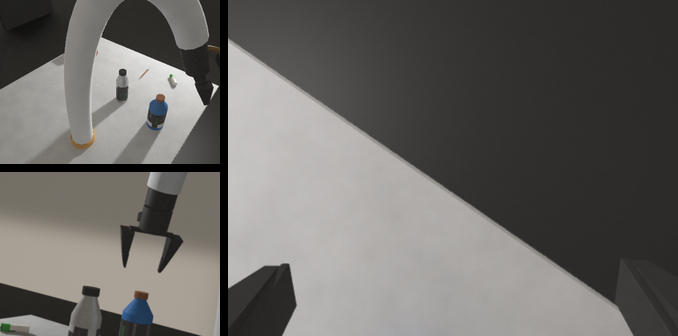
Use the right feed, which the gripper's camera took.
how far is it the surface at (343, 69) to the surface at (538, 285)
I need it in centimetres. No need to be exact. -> 88
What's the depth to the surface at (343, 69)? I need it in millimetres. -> 1063
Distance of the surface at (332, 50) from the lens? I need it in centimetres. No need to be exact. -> 106
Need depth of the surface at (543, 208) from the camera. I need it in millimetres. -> 1059
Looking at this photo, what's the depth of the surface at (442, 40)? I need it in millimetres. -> 1066
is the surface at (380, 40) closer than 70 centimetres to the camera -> No
